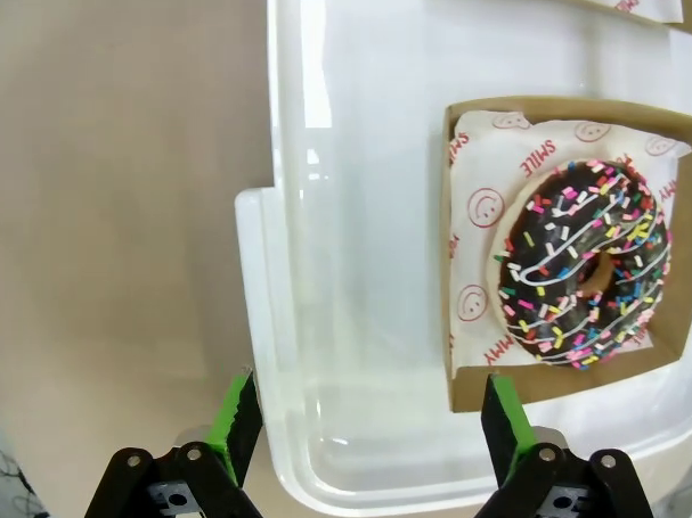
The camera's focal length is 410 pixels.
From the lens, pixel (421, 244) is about 18.1cm away.
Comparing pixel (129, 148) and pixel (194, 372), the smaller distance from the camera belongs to pixel (129, 148).
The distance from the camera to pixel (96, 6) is 15.0cm.
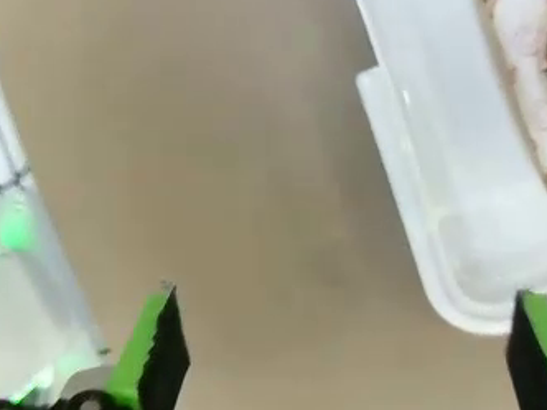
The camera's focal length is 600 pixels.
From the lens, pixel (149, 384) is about 12.5cm away.
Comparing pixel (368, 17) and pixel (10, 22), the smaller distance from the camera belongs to pixel (368, 17).
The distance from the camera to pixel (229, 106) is 36.9cm.
